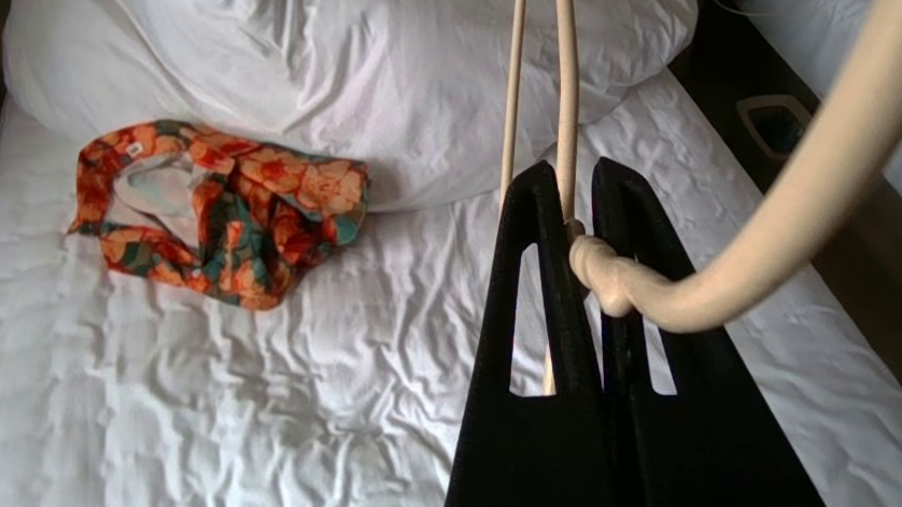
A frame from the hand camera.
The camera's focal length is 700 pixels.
Question: will need to grip the orange patterned garment, how wide is it
(Unit: cm)
Answer: ~22.3 cm

